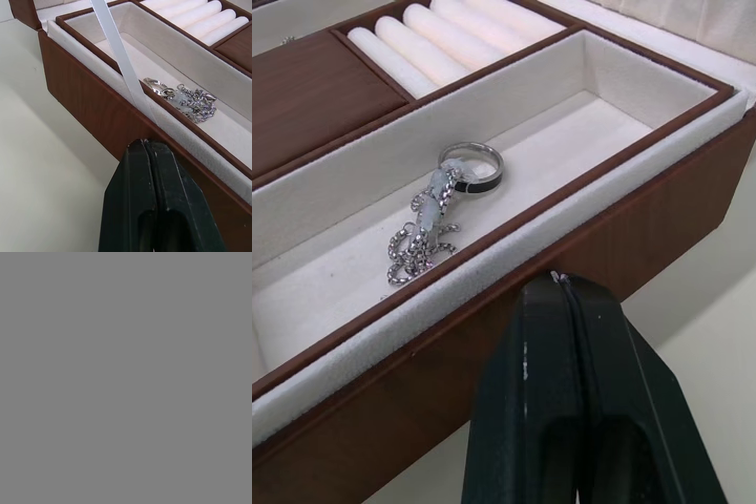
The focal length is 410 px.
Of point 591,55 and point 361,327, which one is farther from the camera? Point 591,55 is more distant.
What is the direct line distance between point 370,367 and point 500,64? It comes to 0.107 meters.
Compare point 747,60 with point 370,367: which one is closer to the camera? Point 370,367 is in front.
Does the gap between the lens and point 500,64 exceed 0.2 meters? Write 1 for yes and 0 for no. 0
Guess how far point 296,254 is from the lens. Point 296,254 sits about 0.135 meters away.
